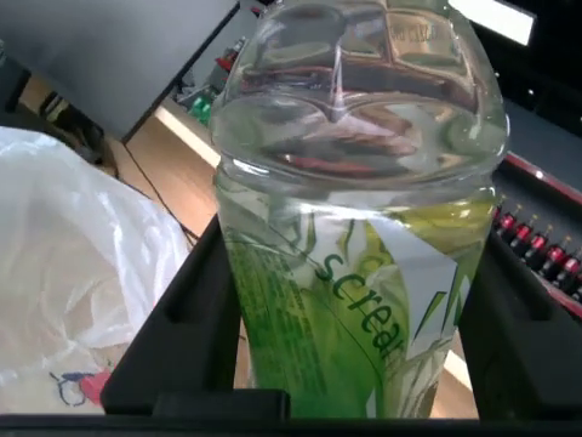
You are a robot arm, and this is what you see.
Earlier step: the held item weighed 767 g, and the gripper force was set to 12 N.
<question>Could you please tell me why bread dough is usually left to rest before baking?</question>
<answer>Resting gives the yeast time to produce gas, which makes the dough rise and the bread lighter.</answer>
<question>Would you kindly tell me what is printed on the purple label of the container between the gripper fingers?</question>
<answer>The label is actually green rather than purple, and the letters "screa" can be read on it.</answer>
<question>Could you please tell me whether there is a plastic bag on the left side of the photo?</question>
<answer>Yes, there is a whitish plastic bag on the left.</answer>
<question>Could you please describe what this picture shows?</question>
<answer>A clear plastic container with a green label is held between dark gripper fingers, with a whitish plastic bag on the left and a row of dark bottles with red labels in the background on the right.</answer>
<question>Say which is more distant from the camera: the spot at pixel x=525, y=245 or the bag at x=27, y=279.</question>
<answer>the spot at pixel x=525, y=245</answer>
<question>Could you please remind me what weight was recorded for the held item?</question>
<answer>767 g</answer>
